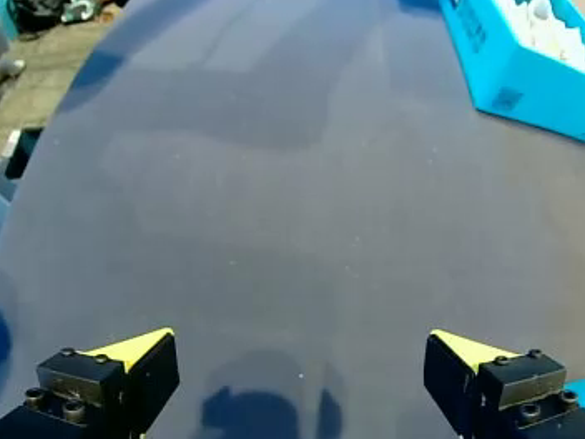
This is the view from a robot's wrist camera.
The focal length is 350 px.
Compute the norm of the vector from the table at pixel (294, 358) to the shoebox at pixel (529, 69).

477 mm

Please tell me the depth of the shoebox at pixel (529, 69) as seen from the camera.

374 mm

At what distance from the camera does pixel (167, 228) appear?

363 mm

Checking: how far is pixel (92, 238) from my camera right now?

351 mm

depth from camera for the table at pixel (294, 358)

315 mm

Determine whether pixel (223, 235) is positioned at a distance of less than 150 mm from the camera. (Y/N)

N

